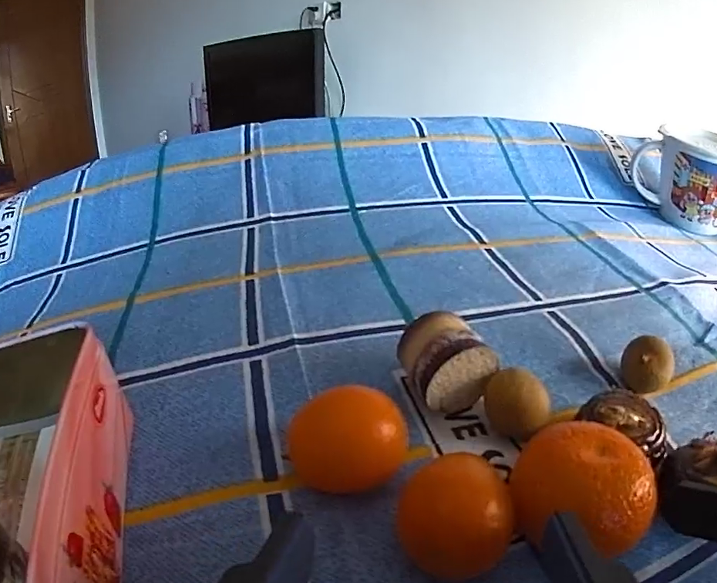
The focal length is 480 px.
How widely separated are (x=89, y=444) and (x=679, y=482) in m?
0.195

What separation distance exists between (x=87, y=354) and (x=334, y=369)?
0.342ft

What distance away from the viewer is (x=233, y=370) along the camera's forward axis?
20.7 centimetres

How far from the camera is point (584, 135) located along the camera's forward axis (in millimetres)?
461

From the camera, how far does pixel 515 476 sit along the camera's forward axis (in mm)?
123

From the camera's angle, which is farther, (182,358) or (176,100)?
(176,100)

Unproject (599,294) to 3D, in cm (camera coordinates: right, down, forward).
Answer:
(14.4, -0.3, 25.9)

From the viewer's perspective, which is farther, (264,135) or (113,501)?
(264,135)

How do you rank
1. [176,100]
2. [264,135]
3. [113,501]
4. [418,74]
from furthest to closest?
[176,100]
[418,74]
[264,135]
[113,501]

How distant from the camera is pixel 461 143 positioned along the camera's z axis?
0.423 m

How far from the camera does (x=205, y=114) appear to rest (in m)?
2.157

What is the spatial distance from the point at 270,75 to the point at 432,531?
1802mm

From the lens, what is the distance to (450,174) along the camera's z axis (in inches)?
15.79

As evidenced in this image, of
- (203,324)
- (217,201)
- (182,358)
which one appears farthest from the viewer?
(217,201)

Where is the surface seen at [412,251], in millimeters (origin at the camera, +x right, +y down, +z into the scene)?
(34, -27, 307)

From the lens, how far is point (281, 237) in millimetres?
332

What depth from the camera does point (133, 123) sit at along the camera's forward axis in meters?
3.160

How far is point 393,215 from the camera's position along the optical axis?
14.08 inches

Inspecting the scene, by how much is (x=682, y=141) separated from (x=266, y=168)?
37.0 cm

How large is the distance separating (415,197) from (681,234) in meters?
0.258

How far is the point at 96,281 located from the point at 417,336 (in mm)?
243

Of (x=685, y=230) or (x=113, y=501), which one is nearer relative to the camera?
(x=113, y=501)

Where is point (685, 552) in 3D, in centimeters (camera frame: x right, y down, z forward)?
(11.0, 8.4, 11.2)
